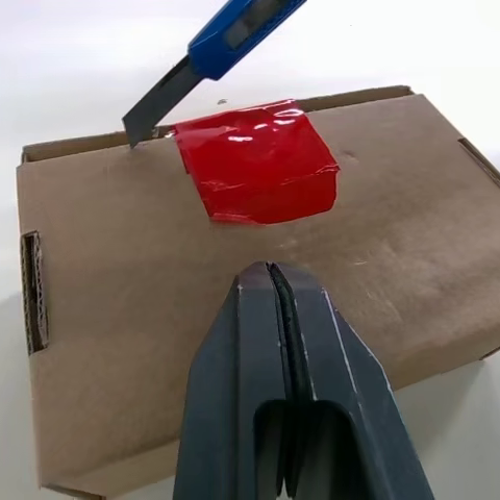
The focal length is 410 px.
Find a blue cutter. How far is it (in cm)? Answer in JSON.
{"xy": [244, 21], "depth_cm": 10.8}
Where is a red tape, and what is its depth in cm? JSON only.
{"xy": [259, 166], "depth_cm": 12.9}
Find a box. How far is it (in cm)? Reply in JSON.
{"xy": [433, 257], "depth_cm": 11.5}
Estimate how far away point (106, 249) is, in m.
0.114
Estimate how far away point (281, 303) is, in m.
0.073
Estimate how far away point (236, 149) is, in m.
0.133
